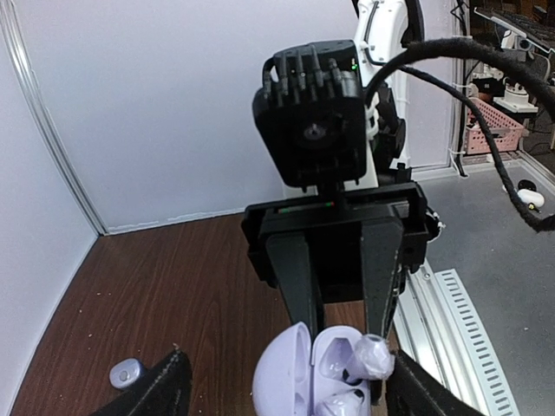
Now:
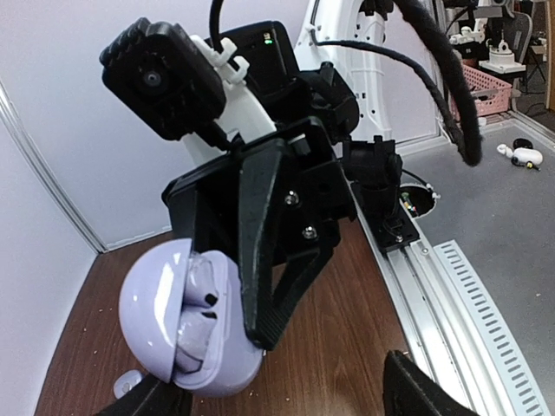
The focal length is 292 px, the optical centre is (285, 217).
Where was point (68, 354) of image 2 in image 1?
[61, 334]
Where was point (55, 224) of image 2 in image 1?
[61, 200]
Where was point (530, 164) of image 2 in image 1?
[531, 205]
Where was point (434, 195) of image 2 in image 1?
[440, 224]
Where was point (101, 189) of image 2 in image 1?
[111, 172]
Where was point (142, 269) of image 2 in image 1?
moved
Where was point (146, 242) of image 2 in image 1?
[151, 231]
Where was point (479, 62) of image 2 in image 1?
[494, 98]
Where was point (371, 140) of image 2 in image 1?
[394, 166]
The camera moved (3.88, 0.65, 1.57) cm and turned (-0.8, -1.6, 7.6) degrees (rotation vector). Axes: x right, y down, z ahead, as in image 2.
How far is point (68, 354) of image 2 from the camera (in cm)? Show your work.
Match in image 1: (61, 334)
Lens distortion: too large to triangulate
Depth by eye ≈ 45.5 cm
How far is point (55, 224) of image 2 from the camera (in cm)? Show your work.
Match in image 1: (61, 200)
Lens distortion: too large to triangulate
Depth by eye ≈ 63.2 cm
